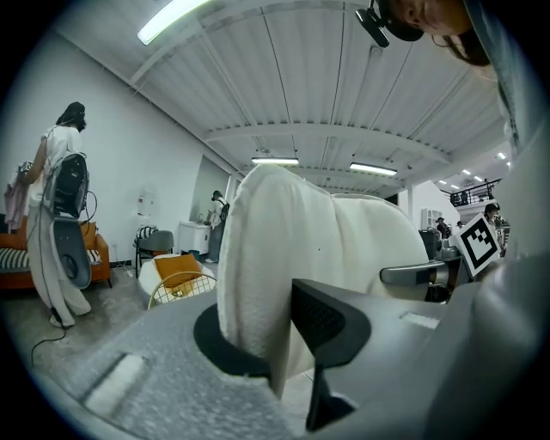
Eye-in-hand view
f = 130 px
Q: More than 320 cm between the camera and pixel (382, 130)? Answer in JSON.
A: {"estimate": false}
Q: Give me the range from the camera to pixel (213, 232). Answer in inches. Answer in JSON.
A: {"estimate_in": 108.5}
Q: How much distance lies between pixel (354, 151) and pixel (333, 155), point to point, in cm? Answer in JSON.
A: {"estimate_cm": 52.7}
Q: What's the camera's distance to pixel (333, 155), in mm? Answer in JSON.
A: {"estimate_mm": 2886}
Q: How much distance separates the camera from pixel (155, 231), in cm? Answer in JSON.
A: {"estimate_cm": 121.0}
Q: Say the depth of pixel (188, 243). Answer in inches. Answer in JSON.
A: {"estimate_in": 93.9}
